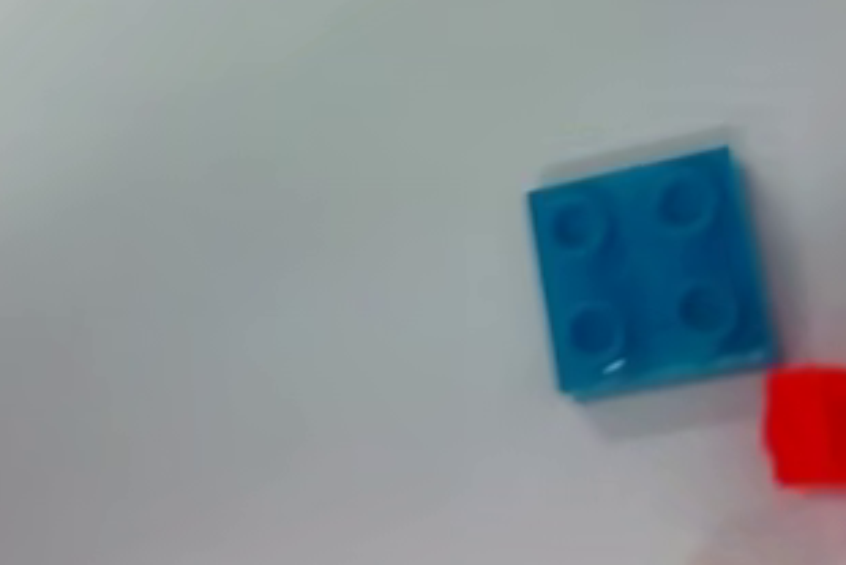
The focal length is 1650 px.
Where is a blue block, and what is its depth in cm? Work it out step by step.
Pixel: (648, 252)
Endpoints: (632, 166), (672, 384)
Size in pixels = sqrt((672 - 632)^2 + (384 - 166)^2) = 222 px
Physical size ≈ 3.3 cm
Distance from the camera = focal length * physical size / size in pixels = 1650 * 3.3 / 222 = 24.5 cm
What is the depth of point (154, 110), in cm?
29.6
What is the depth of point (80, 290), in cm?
29.3
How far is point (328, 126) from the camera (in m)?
0.281
